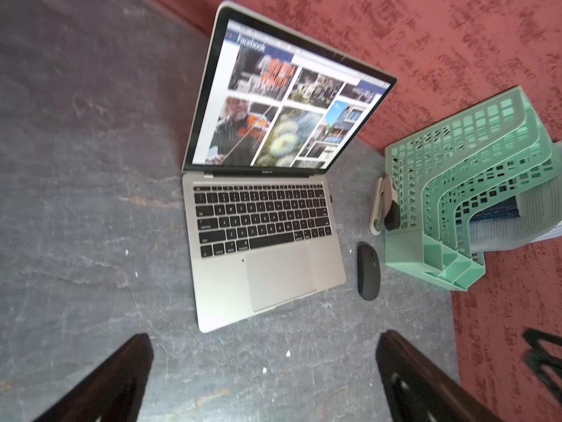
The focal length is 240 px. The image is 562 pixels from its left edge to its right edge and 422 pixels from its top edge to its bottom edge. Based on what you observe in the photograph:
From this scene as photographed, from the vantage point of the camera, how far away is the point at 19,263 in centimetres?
23.1

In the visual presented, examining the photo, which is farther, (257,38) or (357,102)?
(357,102)

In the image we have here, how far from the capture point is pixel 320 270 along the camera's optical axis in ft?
1.520

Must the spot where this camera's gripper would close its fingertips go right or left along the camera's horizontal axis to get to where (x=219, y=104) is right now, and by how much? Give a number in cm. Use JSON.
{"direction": "left", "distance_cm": 6.9}

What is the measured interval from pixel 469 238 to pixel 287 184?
60.0 centimetres

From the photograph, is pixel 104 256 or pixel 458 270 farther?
pixel 458 270

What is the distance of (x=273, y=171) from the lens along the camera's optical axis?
0.434 meters

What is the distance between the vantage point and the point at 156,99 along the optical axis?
1.148 ft

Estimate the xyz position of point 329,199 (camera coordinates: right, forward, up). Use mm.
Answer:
(103, 515, 23)

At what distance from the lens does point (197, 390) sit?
0.308 m

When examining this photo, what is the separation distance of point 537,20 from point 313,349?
0.613 meters

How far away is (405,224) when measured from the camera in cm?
59.5

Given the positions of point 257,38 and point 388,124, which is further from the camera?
point 388,124

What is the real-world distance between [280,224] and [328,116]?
0.185 m

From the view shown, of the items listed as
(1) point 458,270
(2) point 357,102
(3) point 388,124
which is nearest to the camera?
(2) point 357,102

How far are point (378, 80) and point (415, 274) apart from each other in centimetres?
47.7

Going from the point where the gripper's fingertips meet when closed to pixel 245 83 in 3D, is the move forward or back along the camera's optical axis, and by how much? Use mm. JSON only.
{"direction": "forward", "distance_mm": 180}

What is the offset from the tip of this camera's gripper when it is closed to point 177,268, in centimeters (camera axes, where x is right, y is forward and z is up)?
(-13.8, 22.7, -2.6)

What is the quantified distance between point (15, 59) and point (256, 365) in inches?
19.31

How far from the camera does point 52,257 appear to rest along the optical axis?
0.247m

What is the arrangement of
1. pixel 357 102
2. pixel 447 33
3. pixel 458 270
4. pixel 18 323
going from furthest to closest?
pixel 458 270, pixel 447 33, pixel 357 102, pixel 18 323

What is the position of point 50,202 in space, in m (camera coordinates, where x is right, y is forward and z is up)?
(-0.266, 0.255, 0.009)

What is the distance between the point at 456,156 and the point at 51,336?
0.740 meters

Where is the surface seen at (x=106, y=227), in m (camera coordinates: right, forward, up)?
(-0.219, 0.282, -0.019)

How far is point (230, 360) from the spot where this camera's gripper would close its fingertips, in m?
0.296

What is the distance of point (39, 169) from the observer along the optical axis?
0.835 feet

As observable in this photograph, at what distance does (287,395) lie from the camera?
38.1 centimetres
